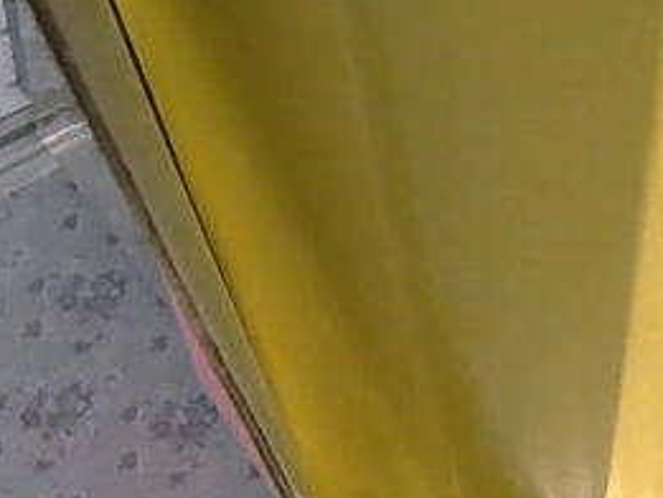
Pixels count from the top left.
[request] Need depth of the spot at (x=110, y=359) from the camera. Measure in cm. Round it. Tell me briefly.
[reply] I'd estimate 73 cm.
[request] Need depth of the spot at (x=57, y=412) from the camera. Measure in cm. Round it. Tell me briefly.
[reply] I'd estimate 71 cm.
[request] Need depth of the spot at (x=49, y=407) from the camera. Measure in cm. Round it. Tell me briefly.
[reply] I'd estimate 71 cm.
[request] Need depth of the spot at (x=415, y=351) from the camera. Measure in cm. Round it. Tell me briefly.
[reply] I'd estimate 8 cm.
